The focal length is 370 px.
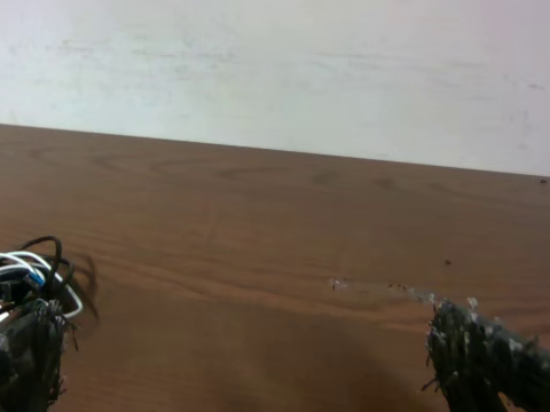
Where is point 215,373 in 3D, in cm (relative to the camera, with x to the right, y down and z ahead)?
(-4.2, 11.9, 26.1)

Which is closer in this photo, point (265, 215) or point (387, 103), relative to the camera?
point (265, 215)

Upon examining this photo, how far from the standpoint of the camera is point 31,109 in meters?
0.61

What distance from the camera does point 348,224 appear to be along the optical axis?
0.43 metres

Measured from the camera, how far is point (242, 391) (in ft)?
0.82

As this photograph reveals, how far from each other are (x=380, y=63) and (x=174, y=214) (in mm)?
348

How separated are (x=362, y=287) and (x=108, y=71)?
49.9 centimetres

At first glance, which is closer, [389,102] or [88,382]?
[88,382]

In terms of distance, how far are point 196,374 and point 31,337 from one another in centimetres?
20.2

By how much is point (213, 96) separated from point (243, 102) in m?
0.05

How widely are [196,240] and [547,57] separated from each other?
50.0 cm

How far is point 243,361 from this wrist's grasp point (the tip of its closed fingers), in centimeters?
19.4

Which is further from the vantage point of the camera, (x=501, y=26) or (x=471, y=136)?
(x=471, y=136)

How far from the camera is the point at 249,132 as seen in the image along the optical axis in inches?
23.20

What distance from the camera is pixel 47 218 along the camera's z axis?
0.40 m

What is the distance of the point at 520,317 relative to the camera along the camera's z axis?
0.33 metres

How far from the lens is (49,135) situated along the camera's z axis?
0.60 m

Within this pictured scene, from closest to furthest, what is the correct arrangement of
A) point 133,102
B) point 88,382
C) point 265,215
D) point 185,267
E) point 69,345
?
point 88,382 → point 69,345 → point 185,267 → point 265,215 → point 133,102

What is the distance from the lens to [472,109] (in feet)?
1.78

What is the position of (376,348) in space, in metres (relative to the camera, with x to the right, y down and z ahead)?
(0.077, 0.109, 0.292)

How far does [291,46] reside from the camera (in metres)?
0.52

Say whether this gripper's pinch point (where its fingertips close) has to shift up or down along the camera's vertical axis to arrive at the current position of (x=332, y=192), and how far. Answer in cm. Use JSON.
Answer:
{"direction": "up", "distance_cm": 5.2}

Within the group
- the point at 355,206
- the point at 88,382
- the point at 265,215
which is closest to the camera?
the point at 88,382

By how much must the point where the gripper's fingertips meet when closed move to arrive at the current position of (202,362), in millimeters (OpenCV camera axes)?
(-43, 80, 172)

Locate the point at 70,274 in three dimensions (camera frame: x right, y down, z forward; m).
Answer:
(-0.177, 0.059, 0.305)

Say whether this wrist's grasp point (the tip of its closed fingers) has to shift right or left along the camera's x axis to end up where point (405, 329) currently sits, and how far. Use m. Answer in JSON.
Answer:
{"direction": "right", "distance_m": 0.114}

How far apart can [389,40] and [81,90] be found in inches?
18.81
